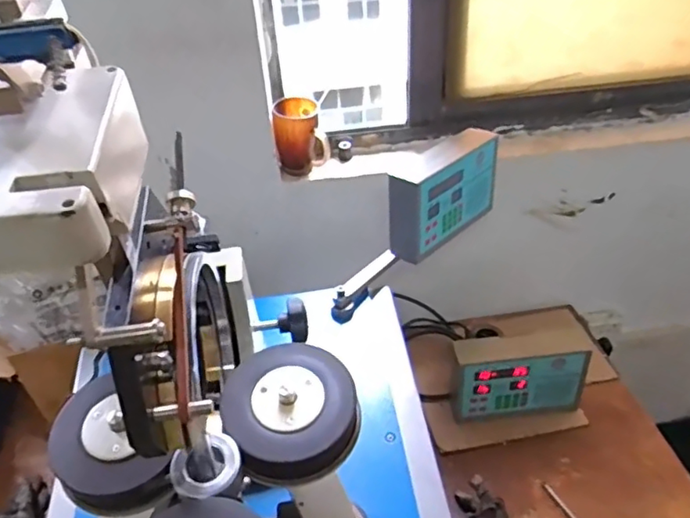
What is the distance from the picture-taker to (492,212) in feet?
3.546

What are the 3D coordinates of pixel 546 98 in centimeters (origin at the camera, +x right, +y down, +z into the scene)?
(37.3, -29.7, 108.0)

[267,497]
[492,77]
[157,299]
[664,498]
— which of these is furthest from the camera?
[492,77]

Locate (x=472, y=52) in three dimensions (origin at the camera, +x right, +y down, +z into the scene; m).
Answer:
(0.231, -0.373, 1.055)

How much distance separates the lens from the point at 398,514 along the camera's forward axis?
2.313 ft

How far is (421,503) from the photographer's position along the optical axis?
27.83 inches

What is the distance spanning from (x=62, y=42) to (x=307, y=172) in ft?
2.621

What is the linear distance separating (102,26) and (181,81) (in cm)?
13.0

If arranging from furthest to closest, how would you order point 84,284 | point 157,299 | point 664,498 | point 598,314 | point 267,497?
point 598,314, point 664,498, point 267,497, point 157,299, point 84,284

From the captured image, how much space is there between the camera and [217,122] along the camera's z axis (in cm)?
93.3

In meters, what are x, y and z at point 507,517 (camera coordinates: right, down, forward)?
(0.242, 0.385, 0.870)

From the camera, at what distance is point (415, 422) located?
0.785 m

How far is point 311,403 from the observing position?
569 mm

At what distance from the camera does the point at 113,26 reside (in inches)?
32.13

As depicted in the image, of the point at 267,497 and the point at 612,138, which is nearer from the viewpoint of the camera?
the point at 267,497

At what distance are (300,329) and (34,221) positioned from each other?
0.548 metres

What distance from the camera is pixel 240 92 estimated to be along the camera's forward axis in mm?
917

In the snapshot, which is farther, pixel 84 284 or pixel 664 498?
pixel 664 498

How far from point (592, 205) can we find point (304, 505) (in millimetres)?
828

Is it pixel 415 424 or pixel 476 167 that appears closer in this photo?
pixel 415 424

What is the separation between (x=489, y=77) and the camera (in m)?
1.061

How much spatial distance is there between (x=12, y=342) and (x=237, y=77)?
0.579m

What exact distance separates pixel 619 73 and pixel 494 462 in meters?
0.745
